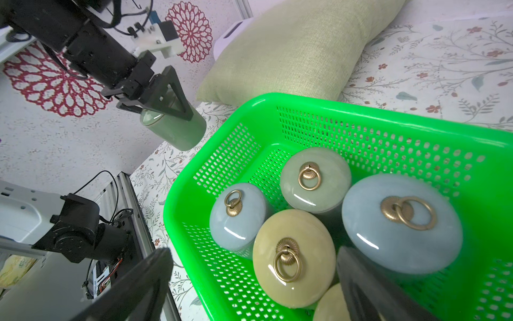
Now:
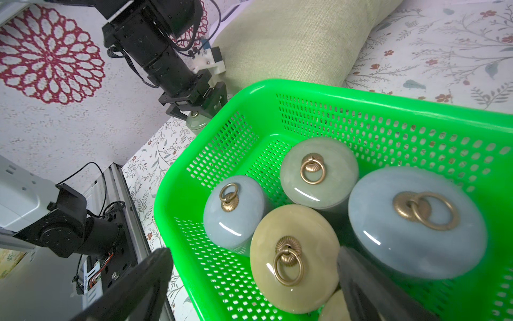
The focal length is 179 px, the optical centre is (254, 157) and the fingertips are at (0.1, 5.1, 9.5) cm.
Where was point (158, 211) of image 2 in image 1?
[166, 217]
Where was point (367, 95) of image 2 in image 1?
[359, 108]
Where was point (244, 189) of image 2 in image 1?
[247, 195]
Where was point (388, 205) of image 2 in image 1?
[377, 209]
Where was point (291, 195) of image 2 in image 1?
[290, 201]
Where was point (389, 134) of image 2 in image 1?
[380, 144]
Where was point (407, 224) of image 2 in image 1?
[392, 225]
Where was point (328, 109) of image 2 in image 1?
[324, 121]
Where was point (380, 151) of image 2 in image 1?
[373, 160]
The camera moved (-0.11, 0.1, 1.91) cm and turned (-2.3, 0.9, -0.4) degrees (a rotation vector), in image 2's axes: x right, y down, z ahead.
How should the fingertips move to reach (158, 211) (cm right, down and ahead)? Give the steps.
Match in image 1: (166, 217)
Lens distortion: small
Without the rotation = (166, 217) rotated by (2.3, -0.9, 0.4) degrees = (163, 209)
Parallax in x = 163 - 158 = 5 px, too small to triangulate
Depth by eye ~ 24.4 cm
Right of the camera ~ -13.1 cm
Down from the camera ~ 6.9 cm
From the fingertips = (right, down, depth) - fingertips = (-13.1, 6.9, 24.4) - (0.1, 5.1, 9.5) = (-13.2, 1.8, 14.9) cm
Between the fingers? no
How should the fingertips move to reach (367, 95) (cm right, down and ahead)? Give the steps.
Match in image 1: (359, 108)
Lens distortion: small, but non-square pixels can throw off triangulation
Depth by eye ~ 19.9 cm
Right of the camera ~ 12.6 cm
Down from the camera ~ -6.4 cm
From the fingertips = (right, down, depth) - fingertips = (12.6, -6.4, 19.9) - (0.1, 5.1, 9.5) = (12.5, -11.5, 10.4) cm
Between the fingers? no
